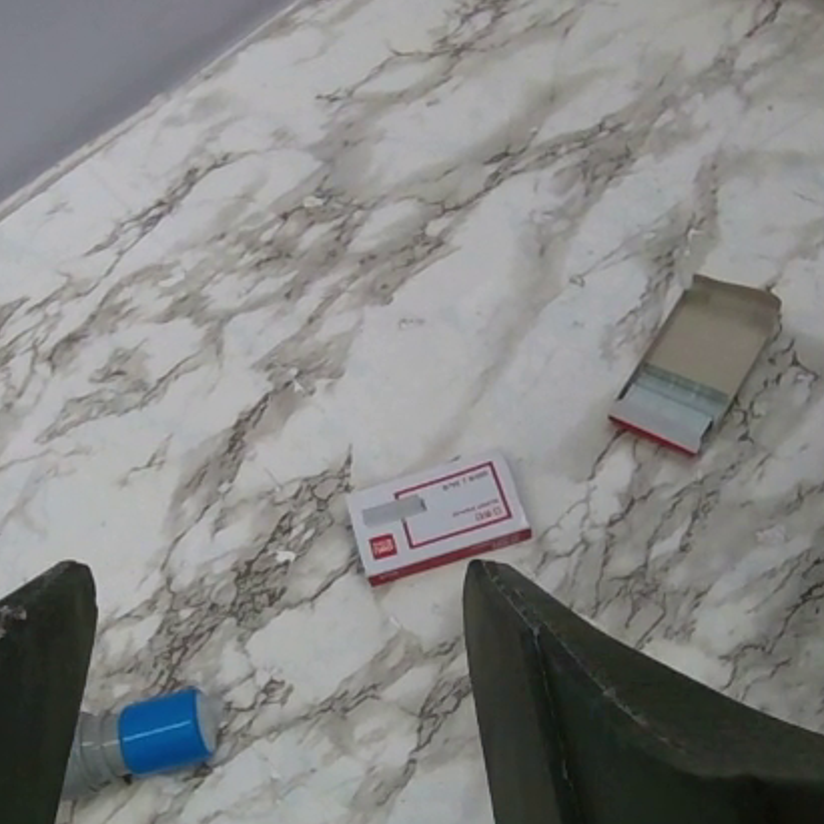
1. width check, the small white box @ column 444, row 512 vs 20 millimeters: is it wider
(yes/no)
Yes
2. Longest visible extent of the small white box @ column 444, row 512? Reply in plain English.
The estimated length of the small white box @ column 444, row 512 is 67 millimeters.
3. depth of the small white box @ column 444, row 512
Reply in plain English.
The distance between the lens and the small white box @ column 444, row 512 is 353 millimeters.
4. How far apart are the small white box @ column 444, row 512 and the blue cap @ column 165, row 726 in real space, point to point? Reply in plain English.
A straight line from the small white box @ column 444, row 512 to the blue cap @ column 165, row 726 would be 137 millimeters long.
